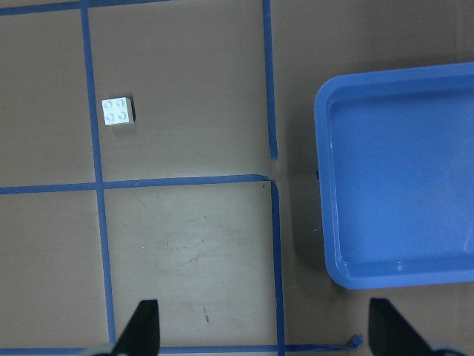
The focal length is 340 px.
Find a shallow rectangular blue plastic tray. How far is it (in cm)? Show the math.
Pixel: (395, 129)
Edges: (393, 71), (406, 284)
Apparent size = √((406 - 393)² + (284 - 71)²) = 213 px
Physical size ≈ 26.5 cm
Distance = focal length · physical size / apparent size = 340 · 26.5 / 213 = 42.3 cm
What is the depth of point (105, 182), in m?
0.475
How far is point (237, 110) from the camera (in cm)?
45.6
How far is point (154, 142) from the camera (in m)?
0.466
